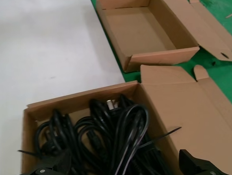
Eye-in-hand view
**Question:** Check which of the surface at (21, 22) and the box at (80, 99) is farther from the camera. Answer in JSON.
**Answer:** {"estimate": "surface at (21, 22)"}

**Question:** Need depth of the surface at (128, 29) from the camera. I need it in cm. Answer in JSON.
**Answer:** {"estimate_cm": 42.8}

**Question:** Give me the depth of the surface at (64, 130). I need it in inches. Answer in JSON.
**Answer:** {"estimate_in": 8.5}

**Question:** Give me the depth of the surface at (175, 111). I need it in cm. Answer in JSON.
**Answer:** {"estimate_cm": 27.2}

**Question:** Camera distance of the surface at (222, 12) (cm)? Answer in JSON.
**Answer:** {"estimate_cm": 55.7}

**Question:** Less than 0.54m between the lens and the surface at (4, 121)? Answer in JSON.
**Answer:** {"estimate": true}

